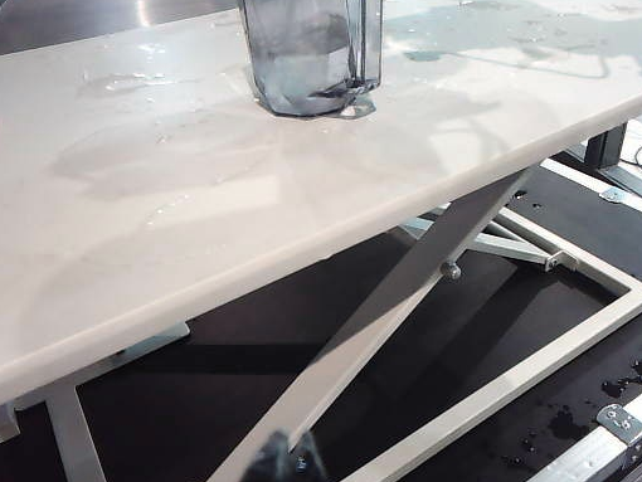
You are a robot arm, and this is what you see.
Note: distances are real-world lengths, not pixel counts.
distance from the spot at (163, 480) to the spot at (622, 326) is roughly 0.510 metres
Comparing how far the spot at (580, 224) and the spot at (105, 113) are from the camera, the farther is the spot at (580, 224).
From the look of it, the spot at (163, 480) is 0.541 metres from the camera.
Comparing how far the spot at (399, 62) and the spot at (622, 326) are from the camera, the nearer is the spot at (399, 62).
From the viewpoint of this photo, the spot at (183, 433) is 0.579 metres away.
